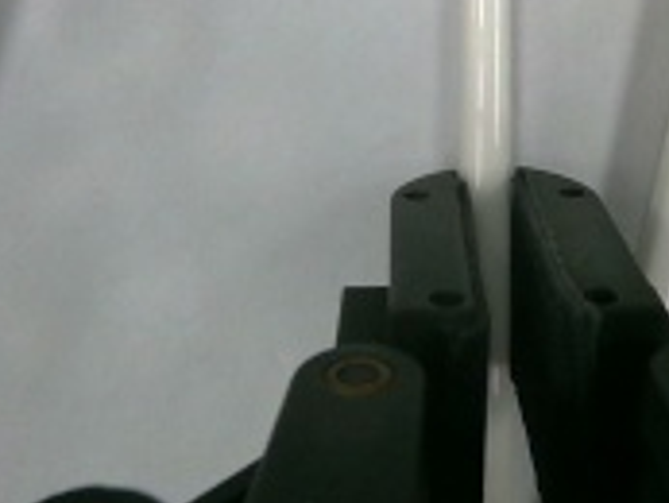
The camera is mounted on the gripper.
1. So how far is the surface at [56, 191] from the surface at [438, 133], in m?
0.05
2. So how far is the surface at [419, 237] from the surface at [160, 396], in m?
0.05
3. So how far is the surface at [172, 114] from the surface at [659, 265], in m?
0.07
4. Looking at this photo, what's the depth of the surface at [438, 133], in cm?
11
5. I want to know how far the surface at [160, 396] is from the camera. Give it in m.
0.12
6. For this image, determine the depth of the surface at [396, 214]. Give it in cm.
9
